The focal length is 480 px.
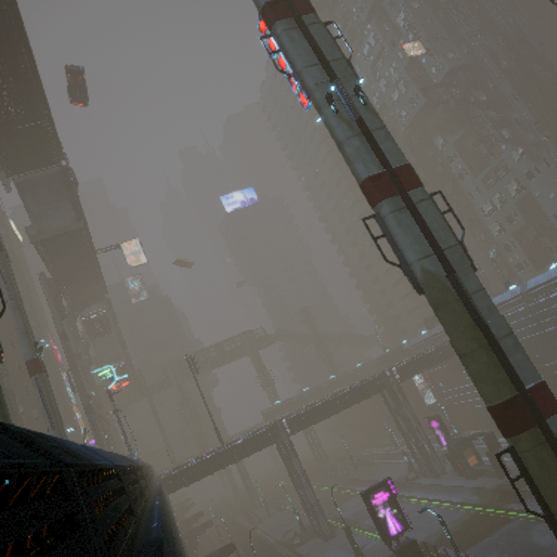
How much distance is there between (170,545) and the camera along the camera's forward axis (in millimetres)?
9378

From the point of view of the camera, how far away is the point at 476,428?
212ft

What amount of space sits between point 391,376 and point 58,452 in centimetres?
5071

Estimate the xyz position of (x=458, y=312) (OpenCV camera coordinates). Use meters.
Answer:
(6.10, 1.22, 16.98)

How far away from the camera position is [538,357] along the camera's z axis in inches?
2030

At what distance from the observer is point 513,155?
6313 centimetres

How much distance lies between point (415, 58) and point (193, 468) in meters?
60.8

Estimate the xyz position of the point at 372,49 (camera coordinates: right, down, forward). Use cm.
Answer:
(1374, -3442, 7450)

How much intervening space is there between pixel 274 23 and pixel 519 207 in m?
54.8

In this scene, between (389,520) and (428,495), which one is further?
(428,495)

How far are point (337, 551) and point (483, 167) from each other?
53428 millimetres

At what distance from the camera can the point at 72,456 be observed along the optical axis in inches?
235

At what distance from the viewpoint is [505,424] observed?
16.0m

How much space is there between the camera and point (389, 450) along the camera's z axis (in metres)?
77.3

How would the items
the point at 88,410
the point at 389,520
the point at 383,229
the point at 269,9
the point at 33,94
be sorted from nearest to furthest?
the point at 383,229
the point at 269,9
the point at 389,520
the point at 33,94
the point at 88,410

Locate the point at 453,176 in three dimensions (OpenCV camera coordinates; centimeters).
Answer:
(2522, -1479, 7258)

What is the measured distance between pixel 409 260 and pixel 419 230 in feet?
3.99

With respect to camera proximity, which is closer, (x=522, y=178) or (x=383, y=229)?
(x=383, y=229)

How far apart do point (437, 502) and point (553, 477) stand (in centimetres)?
3450

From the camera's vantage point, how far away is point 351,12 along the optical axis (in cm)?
8013

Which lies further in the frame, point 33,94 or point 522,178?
point 522,178

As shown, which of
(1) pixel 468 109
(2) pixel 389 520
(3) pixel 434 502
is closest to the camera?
(2) pixel 389 520

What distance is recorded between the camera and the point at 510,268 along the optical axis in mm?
69269
